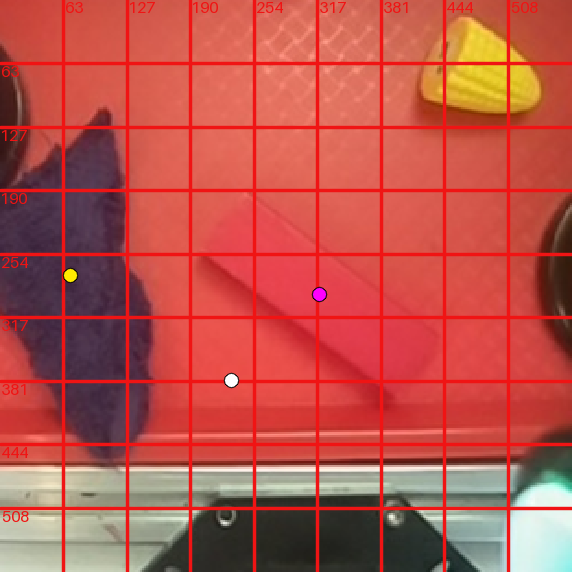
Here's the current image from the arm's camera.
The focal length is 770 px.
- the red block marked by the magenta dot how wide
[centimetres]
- roughly 2.9 centimetres
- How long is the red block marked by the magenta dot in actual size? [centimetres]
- roughly 9.3 centimetres
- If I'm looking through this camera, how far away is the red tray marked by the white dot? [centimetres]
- roughly 29.4 centimetres
